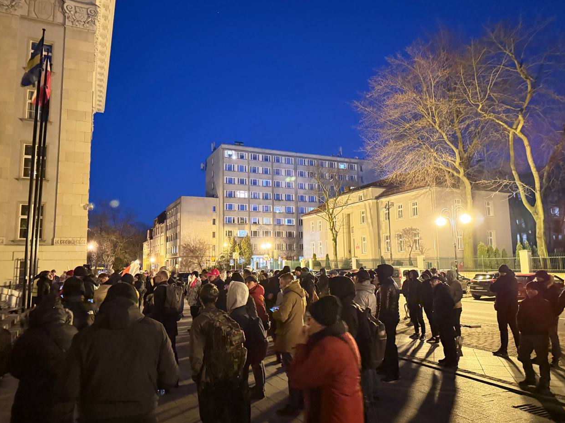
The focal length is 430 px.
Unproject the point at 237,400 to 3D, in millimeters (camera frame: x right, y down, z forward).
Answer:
(-445, 1871, 4224)

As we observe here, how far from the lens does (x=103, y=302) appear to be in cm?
334

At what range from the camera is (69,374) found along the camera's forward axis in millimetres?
3031

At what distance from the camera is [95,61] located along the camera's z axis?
29.6 m

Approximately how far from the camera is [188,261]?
7557cm

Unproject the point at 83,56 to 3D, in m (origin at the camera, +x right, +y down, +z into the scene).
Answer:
(-10.85, -8.47, 23.22)

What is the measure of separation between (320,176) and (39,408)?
48.4 metres

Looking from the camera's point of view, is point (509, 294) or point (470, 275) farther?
point (470, 275)

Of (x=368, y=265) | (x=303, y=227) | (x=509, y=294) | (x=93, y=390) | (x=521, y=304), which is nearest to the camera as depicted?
(x=93, y=390)

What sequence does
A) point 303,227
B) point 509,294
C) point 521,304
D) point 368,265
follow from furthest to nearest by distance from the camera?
1. point 303,227
2. point 368,265
3. point 509,294
4. point 521,304

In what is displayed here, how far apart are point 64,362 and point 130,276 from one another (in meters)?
4.68

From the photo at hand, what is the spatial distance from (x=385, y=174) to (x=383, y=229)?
2170 centimetres

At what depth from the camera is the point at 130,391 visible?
122 inches

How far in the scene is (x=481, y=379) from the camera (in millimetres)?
7570

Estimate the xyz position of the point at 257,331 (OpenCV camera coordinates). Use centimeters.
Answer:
(-32, 150, 534)

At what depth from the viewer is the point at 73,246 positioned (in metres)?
21.9

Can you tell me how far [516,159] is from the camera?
109 feet

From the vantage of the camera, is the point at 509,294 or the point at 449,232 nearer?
the point at 509,294

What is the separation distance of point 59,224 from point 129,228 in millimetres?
58262

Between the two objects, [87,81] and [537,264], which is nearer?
[87,81]

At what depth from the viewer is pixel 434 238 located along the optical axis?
1755 inches

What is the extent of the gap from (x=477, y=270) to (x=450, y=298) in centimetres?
2650

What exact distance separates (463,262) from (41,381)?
35.3 m
